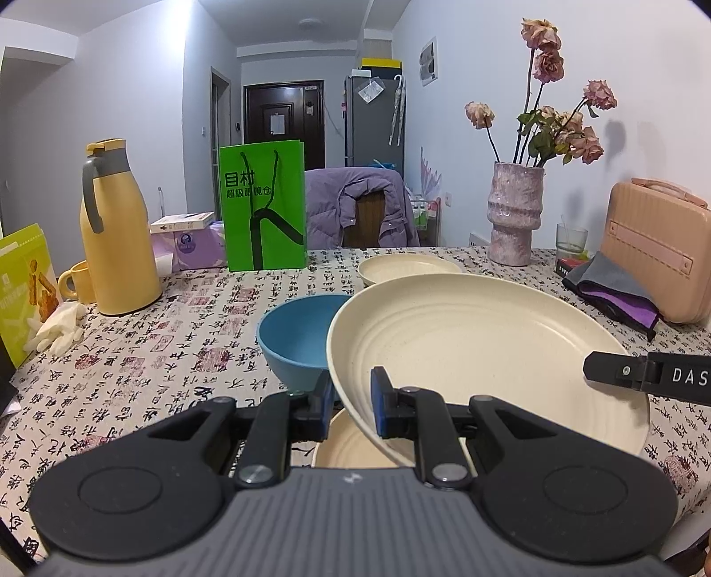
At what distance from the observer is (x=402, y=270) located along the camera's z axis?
0.697m

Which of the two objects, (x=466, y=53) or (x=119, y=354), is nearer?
(x=119, y=354)

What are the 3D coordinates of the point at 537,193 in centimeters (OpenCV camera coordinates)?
(42.9, -24.0, 66.6)

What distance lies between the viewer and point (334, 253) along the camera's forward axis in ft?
2.733

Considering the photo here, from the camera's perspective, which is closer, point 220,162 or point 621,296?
point 621,296

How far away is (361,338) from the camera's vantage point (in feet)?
0.654

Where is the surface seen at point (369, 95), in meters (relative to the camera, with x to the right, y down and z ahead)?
(0.153, -1.966, 2.842)

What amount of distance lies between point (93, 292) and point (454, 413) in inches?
29.31

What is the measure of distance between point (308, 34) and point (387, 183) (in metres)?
3.800

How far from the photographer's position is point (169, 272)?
2.164ft

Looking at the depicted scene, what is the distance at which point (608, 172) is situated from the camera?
70.9cm

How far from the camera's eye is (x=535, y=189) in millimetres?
660

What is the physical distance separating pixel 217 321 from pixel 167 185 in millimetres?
2697

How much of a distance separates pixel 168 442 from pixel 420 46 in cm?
306.0

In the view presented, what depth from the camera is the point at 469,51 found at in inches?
56.16

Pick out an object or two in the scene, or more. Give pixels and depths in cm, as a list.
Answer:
- table (146, 355): 40.0 cm
- green paper bag (264, 206): 66.8 cm
- blue bowl (295, 341): 38.3 cm
- purple jacket (326, 206): 135.1 cm
- yellow jug (117, 231): 46.2 cm
- large cream plate (480, 350): 21.6 cm

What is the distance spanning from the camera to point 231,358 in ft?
1.334

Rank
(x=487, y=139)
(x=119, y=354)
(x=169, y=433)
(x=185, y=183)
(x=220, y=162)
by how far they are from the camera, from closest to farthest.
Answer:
(x=169, y=433), (x=119, y=354), (x=220, y=162), (x=487, y=139), (x=185, y=183)
